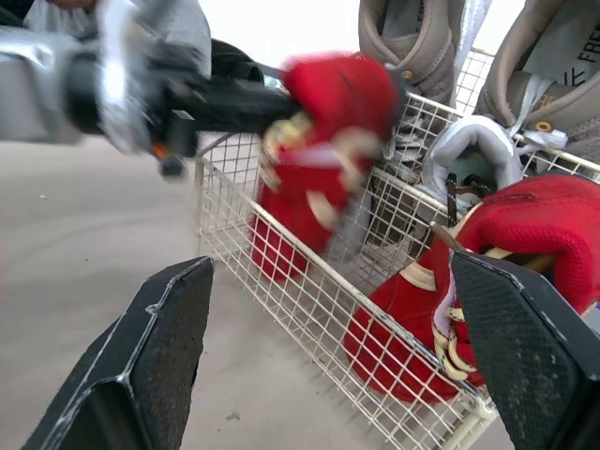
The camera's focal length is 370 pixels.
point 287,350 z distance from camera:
27.5 cm.
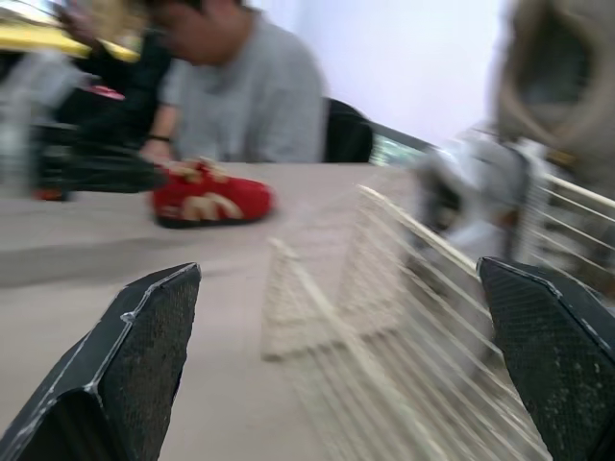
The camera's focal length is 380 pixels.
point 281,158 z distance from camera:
81.1 cm.
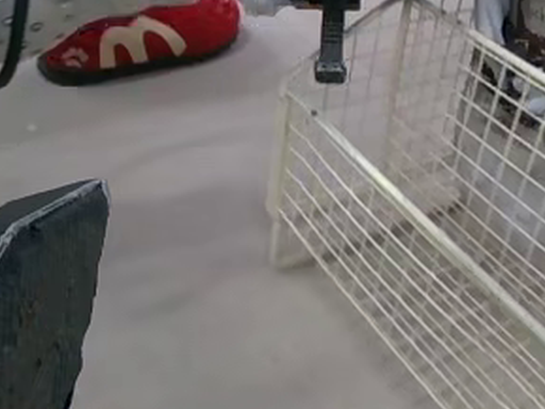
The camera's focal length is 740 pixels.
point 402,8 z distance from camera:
32.2 cm.
